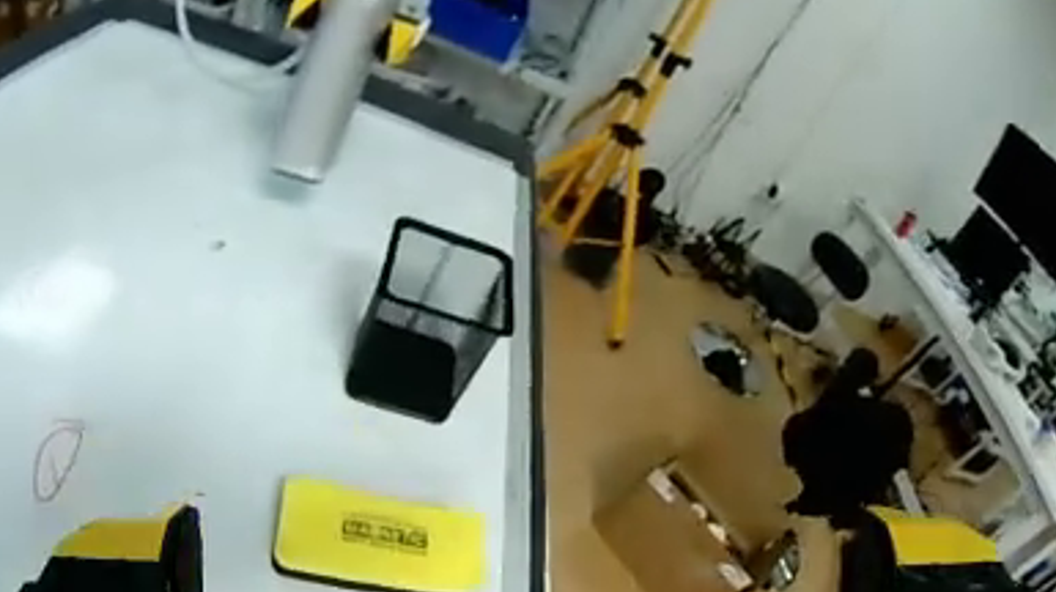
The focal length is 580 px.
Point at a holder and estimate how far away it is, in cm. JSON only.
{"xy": [434, 316], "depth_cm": 30.6}
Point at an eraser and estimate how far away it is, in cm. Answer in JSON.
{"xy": [379, 538], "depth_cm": 26.3}
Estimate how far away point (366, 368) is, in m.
0.35
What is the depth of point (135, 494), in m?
0.23
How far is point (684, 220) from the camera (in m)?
2.83
